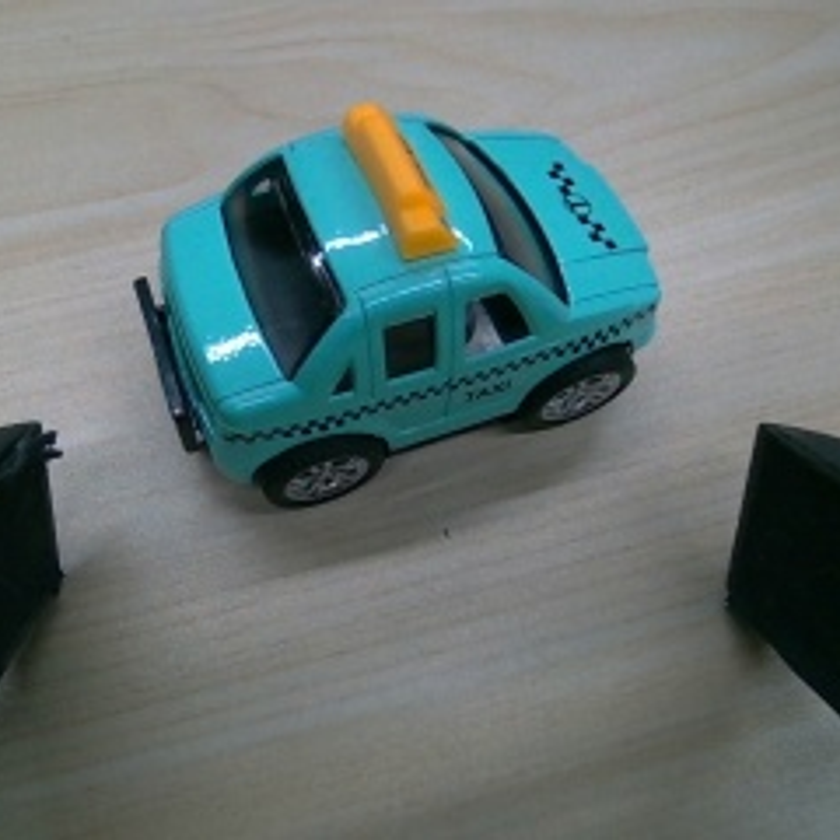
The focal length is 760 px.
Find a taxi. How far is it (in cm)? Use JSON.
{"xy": [400, 309], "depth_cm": 8.3}
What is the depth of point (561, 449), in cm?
10.9
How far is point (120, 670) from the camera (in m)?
0.10
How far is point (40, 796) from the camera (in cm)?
9.0
